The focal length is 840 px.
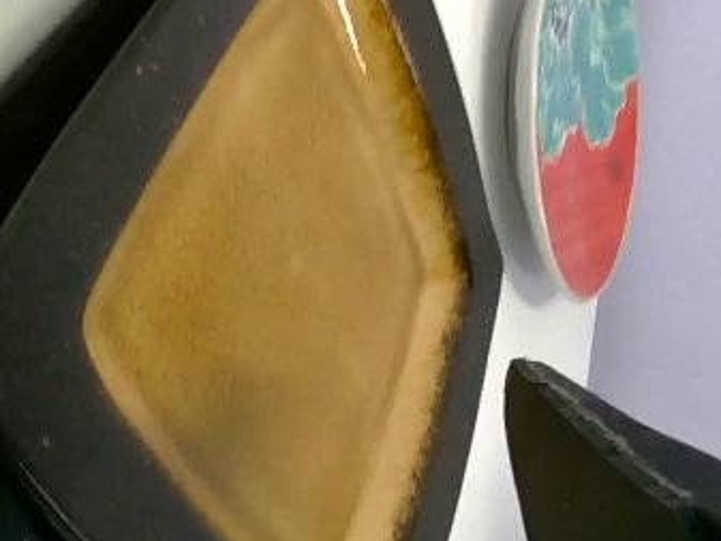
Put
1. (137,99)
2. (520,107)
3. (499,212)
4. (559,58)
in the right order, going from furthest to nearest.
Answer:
1. (559,58)
2. (499,212)
3. (520,107)
4. (137,99)

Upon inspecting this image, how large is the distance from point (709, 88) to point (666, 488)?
636 millimetres

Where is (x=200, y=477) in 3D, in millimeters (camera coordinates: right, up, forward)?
(-38, -49, 194)

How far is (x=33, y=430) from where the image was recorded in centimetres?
12.5

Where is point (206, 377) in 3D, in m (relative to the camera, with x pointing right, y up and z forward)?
(-0.037, -0.026, 0.199)

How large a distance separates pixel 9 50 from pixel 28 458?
0.288 feet

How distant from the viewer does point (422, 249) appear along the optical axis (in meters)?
0.301

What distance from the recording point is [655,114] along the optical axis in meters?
0.670

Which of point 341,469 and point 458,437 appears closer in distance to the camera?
point 341,469

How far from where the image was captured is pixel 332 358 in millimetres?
252

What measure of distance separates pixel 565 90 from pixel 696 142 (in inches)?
8.74

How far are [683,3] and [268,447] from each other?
1.951ft

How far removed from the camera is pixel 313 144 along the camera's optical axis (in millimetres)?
239

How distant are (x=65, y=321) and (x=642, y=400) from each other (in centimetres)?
55.9

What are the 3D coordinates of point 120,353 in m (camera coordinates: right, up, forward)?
(-0.049, -0.017, 0.170)

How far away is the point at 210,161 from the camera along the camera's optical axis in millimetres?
198

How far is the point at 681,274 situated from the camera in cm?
63.4

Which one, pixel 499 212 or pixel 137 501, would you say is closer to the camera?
pixel 137 501

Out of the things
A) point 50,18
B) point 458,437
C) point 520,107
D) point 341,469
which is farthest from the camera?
point 520,107

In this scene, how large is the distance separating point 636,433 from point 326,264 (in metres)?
0.151

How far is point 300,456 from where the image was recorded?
237 millimetres

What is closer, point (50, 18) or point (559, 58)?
point (50, 18)

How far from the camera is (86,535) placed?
0.137m
